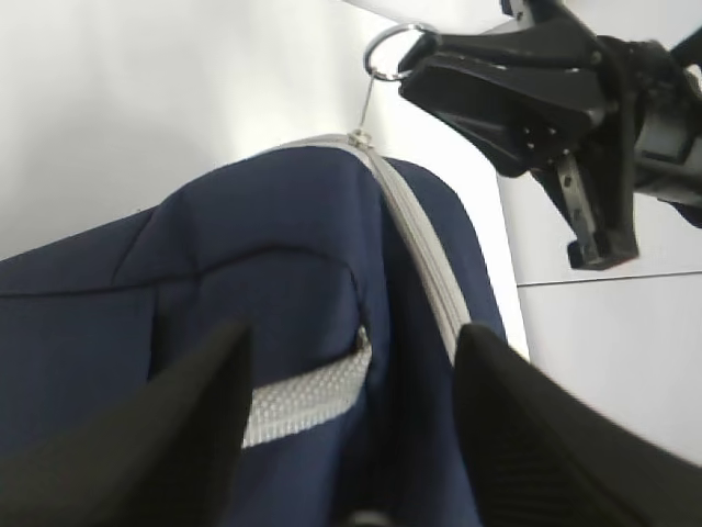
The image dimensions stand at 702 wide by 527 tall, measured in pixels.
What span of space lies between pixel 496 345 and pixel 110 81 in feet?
1.04

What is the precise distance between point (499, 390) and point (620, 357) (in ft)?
2.32

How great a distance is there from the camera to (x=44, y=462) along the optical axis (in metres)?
0.06

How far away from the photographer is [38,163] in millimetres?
298

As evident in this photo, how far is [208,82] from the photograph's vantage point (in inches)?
15.51

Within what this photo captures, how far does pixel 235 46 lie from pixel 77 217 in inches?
7.41

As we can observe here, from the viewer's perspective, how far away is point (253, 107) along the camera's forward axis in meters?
0.42

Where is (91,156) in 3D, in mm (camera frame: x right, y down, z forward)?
(-153, -52, 321)

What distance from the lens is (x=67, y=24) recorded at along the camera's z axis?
1.061 feet

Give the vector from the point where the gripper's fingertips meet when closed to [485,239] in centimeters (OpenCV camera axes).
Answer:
(16.5, -3.9, 55.1)

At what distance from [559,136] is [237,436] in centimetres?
20.4

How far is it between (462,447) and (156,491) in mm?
70

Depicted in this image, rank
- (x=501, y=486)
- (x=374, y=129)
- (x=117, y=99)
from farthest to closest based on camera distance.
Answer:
(x=374, y=129) > (x=117, y=99) > (x=501, y=486)

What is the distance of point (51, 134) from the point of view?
0.31 meters

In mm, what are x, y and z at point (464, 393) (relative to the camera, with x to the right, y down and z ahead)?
(24, 31, 112)

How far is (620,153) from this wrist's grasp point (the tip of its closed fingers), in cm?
18.4

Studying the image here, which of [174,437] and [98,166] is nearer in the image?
[174,437]

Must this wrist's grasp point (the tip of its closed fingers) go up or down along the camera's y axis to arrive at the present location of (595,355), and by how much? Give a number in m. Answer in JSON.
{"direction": "down", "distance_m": 0.115}

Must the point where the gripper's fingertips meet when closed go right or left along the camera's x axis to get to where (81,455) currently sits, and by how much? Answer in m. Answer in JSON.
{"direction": "left", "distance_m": 0.035}

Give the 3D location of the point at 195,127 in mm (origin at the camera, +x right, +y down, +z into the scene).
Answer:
(-108, -82, 379)

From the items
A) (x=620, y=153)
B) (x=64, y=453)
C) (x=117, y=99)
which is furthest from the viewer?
(x=117, y=99)

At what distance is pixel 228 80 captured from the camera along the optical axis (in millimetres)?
408

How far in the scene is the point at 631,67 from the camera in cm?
24.3

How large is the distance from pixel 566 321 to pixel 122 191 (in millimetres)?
613

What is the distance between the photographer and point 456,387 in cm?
11.8

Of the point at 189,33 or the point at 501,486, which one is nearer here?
the point at 501,486

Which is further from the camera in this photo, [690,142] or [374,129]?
[374,129]
